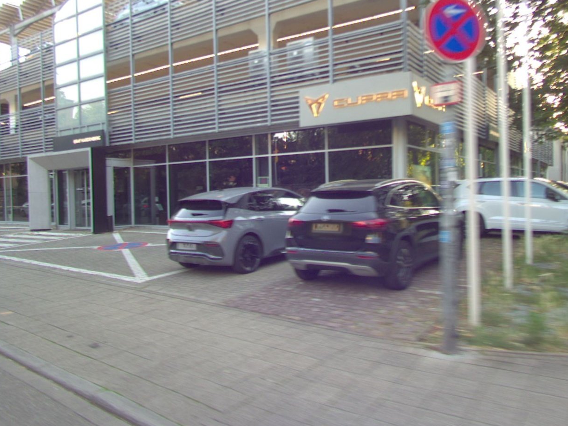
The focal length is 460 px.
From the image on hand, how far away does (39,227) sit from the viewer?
767 inches

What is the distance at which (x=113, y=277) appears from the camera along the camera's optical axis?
30.0 ft

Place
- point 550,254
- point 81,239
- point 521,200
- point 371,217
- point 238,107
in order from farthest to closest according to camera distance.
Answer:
1. point 81,239
2. point 238,107
3. point 521,200
4. point 550,254
5. point 371,217

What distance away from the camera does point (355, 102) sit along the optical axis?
461 inches

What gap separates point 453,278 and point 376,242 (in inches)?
81.4

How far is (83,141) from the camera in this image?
18326 mm

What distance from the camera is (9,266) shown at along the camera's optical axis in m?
11.6

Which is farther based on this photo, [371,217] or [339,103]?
[339,103]

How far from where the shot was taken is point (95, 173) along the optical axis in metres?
17.2

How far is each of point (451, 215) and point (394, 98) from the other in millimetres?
7620

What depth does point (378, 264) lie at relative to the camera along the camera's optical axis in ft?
20.7

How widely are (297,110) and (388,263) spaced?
7.50 m

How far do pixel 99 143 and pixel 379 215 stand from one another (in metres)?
14.3

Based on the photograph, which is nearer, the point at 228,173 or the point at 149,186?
the point at 149,186

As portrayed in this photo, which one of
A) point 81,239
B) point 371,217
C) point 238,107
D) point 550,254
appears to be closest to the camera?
point 371,217

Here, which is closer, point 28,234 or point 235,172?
point 28,234

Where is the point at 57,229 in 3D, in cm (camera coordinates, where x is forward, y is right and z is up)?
(1983, -960, -66)

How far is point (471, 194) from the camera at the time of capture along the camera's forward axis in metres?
12.1

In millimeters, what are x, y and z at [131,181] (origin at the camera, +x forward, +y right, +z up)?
(18601, -6090, 1241)

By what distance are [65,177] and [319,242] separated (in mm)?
15846

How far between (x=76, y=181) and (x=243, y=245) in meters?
14.9

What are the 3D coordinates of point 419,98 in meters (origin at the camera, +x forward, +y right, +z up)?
(11.29, 3.34, 2.75)

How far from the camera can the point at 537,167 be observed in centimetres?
3296
